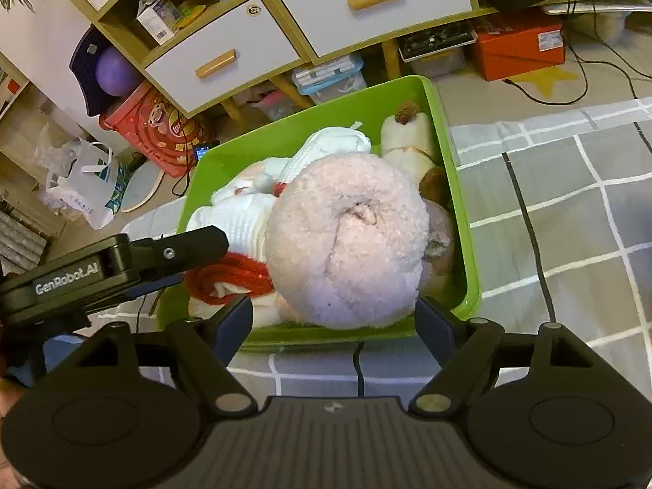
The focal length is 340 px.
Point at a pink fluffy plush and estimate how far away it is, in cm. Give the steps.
Pixel: (348, 225)
Endpoints: (329, 327), (362, 153)
Apparent size = √((362 − 329)² + (327 − 153)²) = 177 px
Actual size ≈ 8.5 cm
Distance = focal length × actual size / apparent size = 340 × 8.5 / 177 = 16.3 cm
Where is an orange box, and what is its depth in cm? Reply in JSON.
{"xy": [518, 42], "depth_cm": 62.0}
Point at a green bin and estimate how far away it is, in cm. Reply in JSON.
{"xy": [369, 106], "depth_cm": 30.0}
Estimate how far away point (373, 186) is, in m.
0.150
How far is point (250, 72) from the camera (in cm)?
75.3
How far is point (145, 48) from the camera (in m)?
0.714
